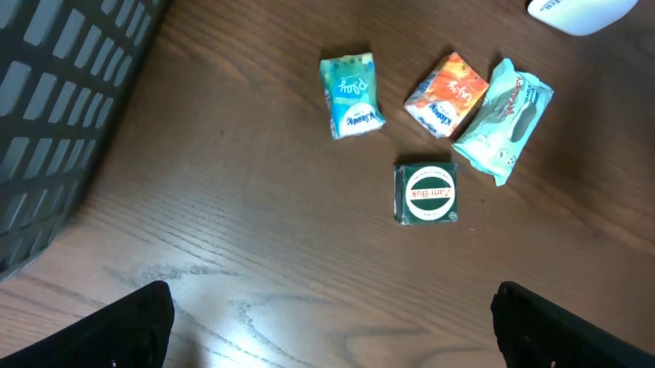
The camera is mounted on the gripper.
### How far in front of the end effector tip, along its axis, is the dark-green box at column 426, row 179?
23.8 cm.

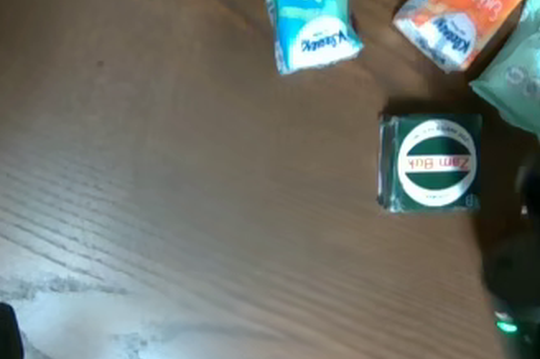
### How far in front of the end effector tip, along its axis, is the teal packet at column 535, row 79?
25.5 cm.

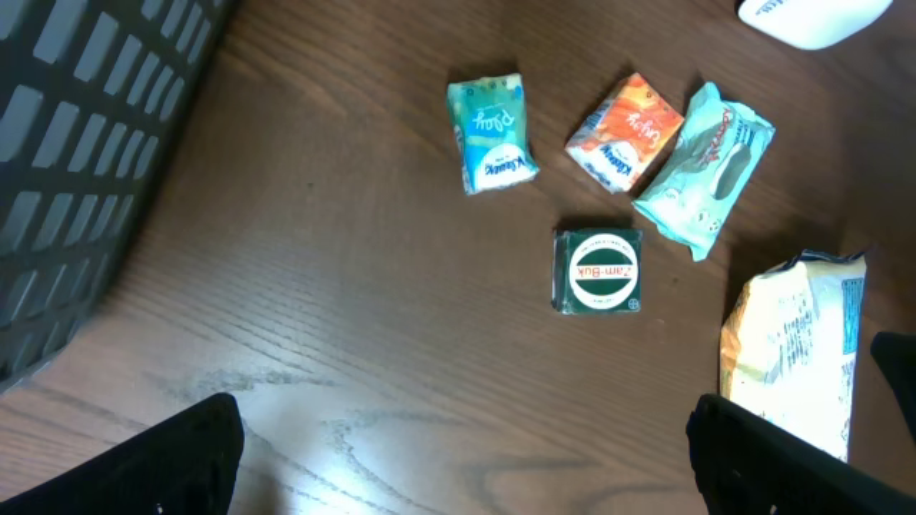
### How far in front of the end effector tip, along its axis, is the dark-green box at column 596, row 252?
23.7 cm.

